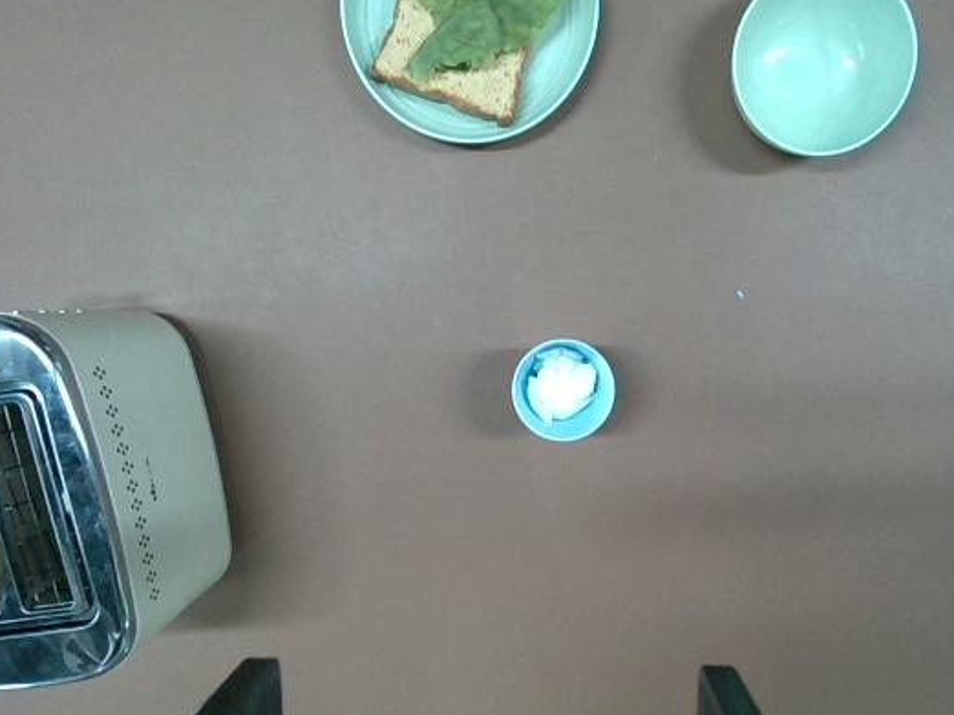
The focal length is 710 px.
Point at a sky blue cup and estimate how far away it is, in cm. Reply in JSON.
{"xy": [589, 419], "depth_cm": 56.7}
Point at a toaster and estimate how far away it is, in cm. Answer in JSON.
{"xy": [88, 523], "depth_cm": 45.9}
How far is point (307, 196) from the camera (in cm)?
58.5
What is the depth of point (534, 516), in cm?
63.5
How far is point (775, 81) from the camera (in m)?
0.556
